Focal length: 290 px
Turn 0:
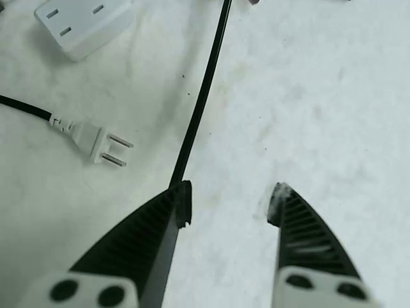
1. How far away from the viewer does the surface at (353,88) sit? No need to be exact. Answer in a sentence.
The depth is 19 centimeters.
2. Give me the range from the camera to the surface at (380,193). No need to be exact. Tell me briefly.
Depth: 19 centimeters.
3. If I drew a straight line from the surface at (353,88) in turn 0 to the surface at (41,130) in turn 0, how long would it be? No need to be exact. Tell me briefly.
About 20 centimeters apart.
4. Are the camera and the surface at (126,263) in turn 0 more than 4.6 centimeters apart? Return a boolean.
True
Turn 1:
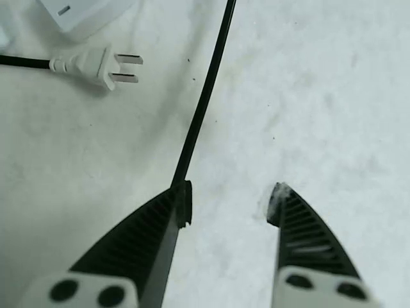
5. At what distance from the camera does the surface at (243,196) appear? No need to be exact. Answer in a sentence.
The depth is 18 centimeters.
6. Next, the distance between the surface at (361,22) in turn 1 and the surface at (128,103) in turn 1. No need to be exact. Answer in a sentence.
It comes to 15 centimeters.
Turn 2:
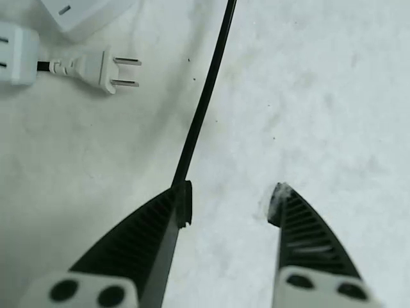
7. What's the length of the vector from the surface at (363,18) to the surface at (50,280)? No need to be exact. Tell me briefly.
Looks like 21 centimeters.
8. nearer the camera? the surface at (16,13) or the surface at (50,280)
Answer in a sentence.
Pretty sure it's the surface at (50,280).
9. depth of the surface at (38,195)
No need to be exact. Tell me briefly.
Around 18 centimeters.
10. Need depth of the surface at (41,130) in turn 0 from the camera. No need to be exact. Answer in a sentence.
The surface at (41,130) in turn 0 sits about 19 centimeters away.
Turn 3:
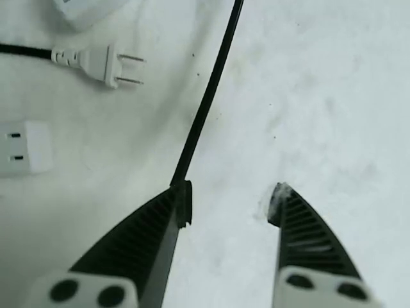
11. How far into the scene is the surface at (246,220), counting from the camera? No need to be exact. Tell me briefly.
Close to 18 centimeters.
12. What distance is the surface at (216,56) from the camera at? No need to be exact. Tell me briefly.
Close to 18 centimeters.
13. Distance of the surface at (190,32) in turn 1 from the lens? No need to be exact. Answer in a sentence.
The depth is 18 centimeters.
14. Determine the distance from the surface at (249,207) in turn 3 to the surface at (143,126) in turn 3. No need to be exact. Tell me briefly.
About 8 centimeters apart.
